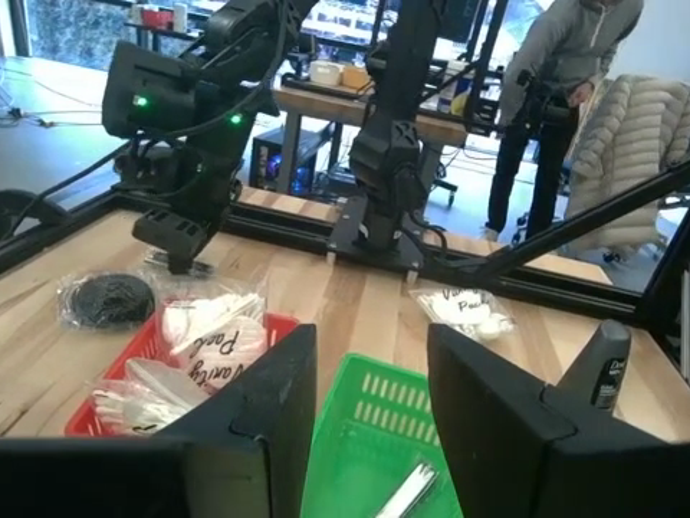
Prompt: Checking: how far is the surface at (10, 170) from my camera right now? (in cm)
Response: About 284.2 centimetres.

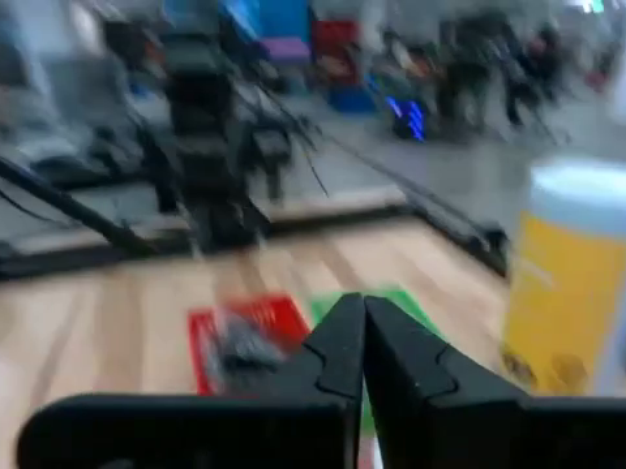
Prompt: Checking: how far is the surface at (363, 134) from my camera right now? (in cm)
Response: About 529.7 centimetres.

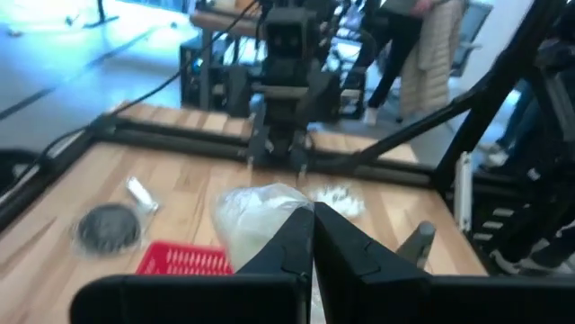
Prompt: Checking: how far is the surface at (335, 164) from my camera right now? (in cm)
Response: About 61.5 centimetres.

